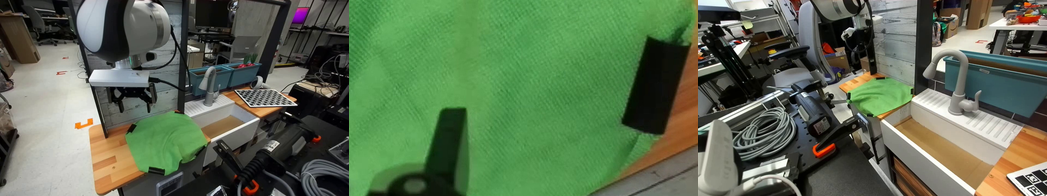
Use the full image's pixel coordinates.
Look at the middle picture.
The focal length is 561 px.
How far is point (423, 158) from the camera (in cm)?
32.0
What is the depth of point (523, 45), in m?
0.286
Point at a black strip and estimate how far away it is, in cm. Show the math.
Position in the image: (656, 86)
Edge pixels: (635, 79), (677, 92)
Size in the image = sqrt((677 - 635)^2 + (92 - 79)^2) = 44 px
Actual size ≈ 2.1 cm
Depth = focal length * actual size / size in the image = 561 * 2.1 / 44 = 26.8 cm
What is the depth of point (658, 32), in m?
0.270
